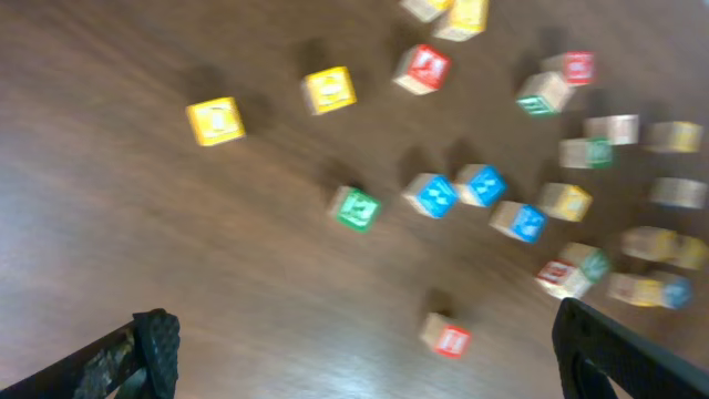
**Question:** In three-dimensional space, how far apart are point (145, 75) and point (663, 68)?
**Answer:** Approximately 55.3 cm

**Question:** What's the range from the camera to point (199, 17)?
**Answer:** Approximately 28.7 cm

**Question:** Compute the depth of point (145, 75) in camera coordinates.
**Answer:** Approximately 28.1 cm

